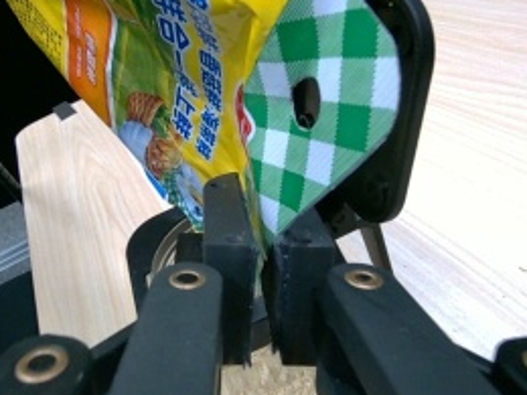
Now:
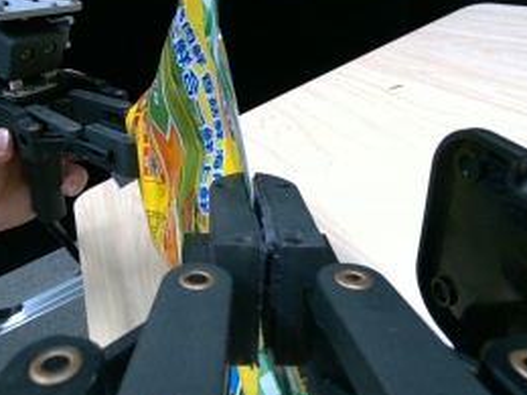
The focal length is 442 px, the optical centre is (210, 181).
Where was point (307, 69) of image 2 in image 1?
hidden
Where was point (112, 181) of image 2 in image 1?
[54, 116]
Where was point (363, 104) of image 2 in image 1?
hidden
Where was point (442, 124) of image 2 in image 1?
hidden
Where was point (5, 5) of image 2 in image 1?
out of view
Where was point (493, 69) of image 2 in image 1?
hidden
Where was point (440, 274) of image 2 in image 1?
moved
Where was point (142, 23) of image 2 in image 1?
out of view
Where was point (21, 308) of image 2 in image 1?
out of view
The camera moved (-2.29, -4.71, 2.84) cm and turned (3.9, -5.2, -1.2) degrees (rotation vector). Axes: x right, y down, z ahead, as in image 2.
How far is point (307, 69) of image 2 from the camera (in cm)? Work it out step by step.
In image 1: hidden, so can't triangulate
Depth ~ 138.1 cm
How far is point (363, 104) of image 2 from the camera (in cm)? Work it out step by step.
In image 1: hidden, so can't triangulate
Depth ~ 47.7 cm
